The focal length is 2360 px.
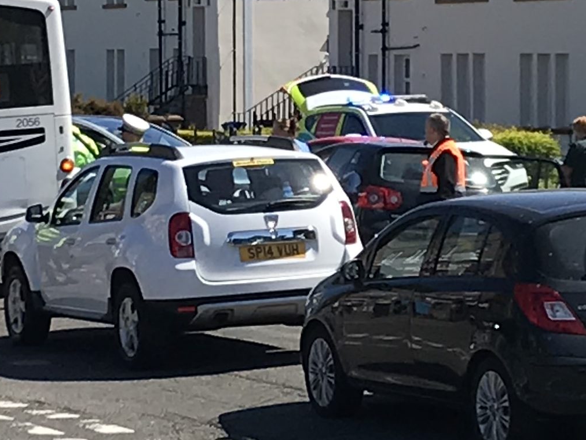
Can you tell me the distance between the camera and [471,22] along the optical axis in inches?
2129

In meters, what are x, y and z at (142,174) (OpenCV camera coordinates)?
(-1.12, -0.34, 17.68)

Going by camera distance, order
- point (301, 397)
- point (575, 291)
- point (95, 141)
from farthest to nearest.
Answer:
point (95, 141) → point (301, 397) → point (575, 291)

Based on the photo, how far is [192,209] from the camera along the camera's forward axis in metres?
17.1

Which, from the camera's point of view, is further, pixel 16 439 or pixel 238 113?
pixel 238 113

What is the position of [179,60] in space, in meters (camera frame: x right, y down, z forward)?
(-3.15, -4.45, 66.23)

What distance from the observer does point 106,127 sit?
32.7 metres

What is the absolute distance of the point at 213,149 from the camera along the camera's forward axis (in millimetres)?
17852

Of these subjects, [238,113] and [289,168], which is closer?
[289,168]

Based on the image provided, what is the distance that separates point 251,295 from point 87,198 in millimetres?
2008

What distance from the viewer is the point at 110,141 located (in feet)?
102

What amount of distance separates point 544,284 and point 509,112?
40412mm

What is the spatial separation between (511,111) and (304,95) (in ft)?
18.5

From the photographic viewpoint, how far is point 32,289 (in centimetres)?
1897

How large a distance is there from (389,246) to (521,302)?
1728 millimetres

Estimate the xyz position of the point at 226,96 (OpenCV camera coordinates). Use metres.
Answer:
(-1.82, -3.40, 65.36)

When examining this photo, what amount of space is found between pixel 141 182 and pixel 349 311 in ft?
12.2

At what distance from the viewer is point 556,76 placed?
51052 millimetres

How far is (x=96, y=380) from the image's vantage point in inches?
669

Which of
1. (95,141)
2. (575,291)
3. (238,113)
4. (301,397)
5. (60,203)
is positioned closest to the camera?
(575,291)

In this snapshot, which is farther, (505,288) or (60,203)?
(60,203)

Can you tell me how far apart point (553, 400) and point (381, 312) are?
1.84 meters

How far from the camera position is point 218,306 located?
55.8 ft
